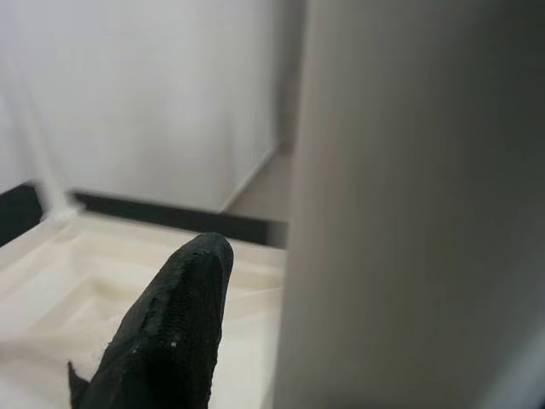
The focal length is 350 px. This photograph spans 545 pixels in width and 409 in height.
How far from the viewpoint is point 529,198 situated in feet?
0.201

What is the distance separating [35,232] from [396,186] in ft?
1.881

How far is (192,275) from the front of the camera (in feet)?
0.247

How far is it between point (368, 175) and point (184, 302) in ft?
0.143

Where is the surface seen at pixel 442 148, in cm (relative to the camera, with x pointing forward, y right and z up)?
(6.3, 3.1, 1.1)

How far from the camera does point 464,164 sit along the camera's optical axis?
0.197ft

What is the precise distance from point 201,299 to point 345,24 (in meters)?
0.059

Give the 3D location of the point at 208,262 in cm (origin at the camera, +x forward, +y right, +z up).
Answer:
(8.4, -1.6, -1.3)

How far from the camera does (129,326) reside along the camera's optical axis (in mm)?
65

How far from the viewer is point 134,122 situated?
2.595ft

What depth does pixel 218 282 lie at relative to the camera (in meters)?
0.086

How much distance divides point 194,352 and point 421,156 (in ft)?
0.185

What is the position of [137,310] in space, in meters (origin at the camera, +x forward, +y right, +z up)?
(0.068, -0.027, -0.020)

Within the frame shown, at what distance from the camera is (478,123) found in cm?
5.7

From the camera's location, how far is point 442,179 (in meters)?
0.062

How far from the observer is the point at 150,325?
0.205 ft

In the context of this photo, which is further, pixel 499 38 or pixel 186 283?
pixel 186 283

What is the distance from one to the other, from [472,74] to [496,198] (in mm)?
23

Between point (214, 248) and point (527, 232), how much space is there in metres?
0.069

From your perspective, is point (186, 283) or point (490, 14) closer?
point (490, 14)
